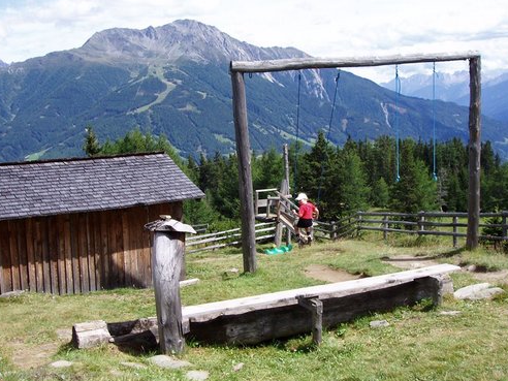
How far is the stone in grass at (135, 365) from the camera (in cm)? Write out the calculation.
Opposite edges: (120, 363), (147, 367)
True size ≈ 36.5 cm
Size in pixels = √((147 − 120)² + (367 − 363)²) = 27 px
Focal length ≈ 610 px
Distance = focal length × true size ÷ size in pixels = 610 × 36.5 ÷ 27 = 824.6 cm
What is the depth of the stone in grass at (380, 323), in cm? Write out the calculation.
Opposite edges: (369, 325), (389, 323)
True size ≈ 34.0 cm
Size in pixels = √((389 − 369)² + (325 − 323)²) = 20 px
Distance = focal length × true size ÷ size in pixels = 610 × 34.0 ÷ 20 = 1037.0 cm
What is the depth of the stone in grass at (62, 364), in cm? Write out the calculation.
Opposite edges: (49, 364), (73, 363)
True size ≈ 31.1 cm
Size in pixels = √((73 − 49)² + (364 − 363)²) = 24 px
Distance = focal length × true size ÷ size in pixels = 610 × 31.1 ÷ 24 = 790.5 cm
